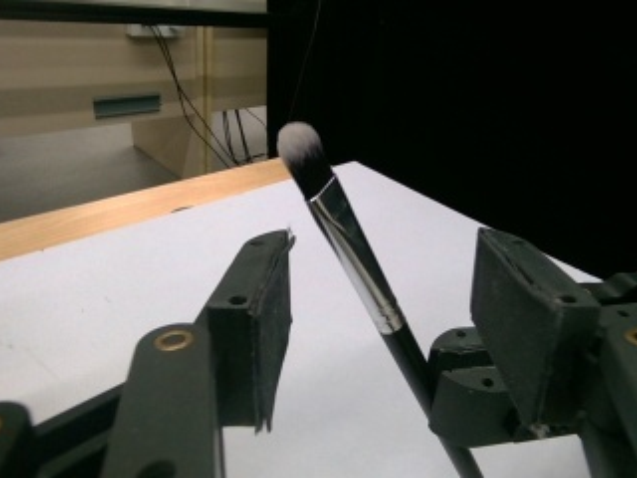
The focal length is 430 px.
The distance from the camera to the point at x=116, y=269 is 36.3 centimeters.
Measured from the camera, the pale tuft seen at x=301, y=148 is 8.5 centimeters away.
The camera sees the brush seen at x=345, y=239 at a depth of 9.3 centimeters.
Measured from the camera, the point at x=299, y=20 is 133.6 centimeters away.
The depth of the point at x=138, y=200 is 49.9 centimeters.
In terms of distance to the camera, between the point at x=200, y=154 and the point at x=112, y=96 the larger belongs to the point at x=200, y=154.
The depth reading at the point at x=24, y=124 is 127.6 centimeters.
